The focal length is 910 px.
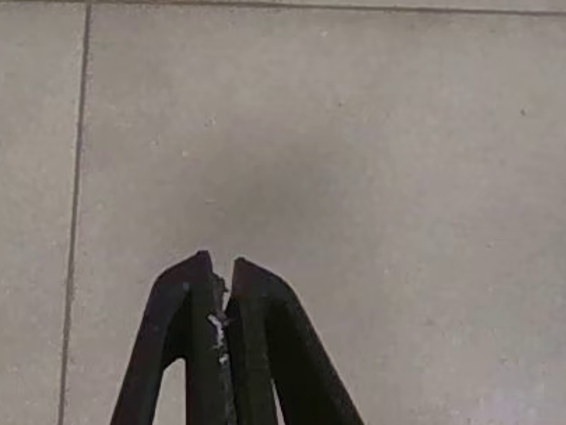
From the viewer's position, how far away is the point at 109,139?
697mm

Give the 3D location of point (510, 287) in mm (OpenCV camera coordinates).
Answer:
(163, 56, 698)

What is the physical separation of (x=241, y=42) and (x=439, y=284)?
23.9 cm

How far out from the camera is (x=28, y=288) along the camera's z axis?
2.152 ft

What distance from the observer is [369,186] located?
0.709 metres

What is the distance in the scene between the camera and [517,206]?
2.352ft

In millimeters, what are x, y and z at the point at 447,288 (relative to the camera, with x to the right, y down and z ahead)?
(118, 57, 693)

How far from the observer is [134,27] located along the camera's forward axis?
0.725 metres

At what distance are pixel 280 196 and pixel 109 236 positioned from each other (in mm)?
131

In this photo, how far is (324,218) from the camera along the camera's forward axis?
69.7 centimetres

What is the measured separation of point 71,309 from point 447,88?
331mm

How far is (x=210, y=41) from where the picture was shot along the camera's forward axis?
2.391ft

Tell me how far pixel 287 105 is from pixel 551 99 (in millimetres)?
200

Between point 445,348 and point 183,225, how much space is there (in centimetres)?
21.0

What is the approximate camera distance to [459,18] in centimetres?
75.6

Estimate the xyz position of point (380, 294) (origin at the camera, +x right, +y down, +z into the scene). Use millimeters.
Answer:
(69, 60, 685)

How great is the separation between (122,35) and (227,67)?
86 millimetres

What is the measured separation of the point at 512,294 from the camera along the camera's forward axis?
0.697 metres
